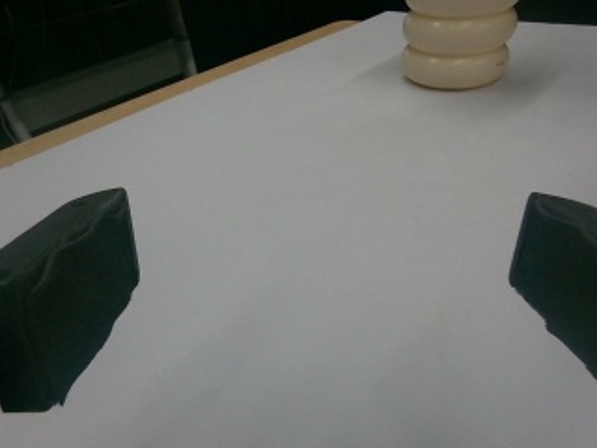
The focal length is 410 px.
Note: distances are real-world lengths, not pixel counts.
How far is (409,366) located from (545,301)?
9.8 centimetres

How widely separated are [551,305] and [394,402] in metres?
0.095

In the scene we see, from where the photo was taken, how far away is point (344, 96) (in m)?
0.425

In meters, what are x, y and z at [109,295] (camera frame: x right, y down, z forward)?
(-0.038, 0.014, 0.080)

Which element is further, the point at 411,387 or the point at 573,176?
the point at 573,176

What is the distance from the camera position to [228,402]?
6.47 inches

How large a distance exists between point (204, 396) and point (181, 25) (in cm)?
181.2

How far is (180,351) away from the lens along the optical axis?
0.612 feet

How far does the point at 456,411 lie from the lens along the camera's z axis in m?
0.154

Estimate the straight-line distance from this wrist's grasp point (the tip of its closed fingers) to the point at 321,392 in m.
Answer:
0.081

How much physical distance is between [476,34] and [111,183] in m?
0.339

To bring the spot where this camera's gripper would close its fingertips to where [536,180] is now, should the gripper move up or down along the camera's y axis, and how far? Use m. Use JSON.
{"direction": "up", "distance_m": 0.036}

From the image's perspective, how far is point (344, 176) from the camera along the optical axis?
11.68 inches

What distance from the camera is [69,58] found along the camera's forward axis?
1.504 m

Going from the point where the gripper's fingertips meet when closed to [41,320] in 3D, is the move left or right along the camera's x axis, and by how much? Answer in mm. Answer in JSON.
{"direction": "left", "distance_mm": 50}

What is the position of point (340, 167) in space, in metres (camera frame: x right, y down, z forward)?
(0.032, -0.043, 0.308)

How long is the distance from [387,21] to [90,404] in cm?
71.4

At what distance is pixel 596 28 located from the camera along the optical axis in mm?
543

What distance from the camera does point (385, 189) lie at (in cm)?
27.9

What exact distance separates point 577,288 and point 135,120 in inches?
17.01

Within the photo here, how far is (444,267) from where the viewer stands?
0.705 ft

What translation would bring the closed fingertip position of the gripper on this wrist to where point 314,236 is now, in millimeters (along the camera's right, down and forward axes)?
(0, 1, 132)

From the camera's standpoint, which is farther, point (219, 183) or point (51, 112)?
point (51, 112)

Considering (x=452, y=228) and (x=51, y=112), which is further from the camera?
(x=51, y=112)

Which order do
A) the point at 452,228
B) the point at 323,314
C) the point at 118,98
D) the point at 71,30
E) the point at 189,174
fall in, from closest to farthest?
the point at 323,314, the point at 452,228, the point at 189,174, the point at 71,30, the point at 118,98

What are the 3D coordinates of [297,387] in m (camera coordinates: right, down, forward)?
(0.000, 0.068, 0.167)

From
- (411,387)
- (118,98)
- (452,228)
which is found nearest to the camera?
(411,387)
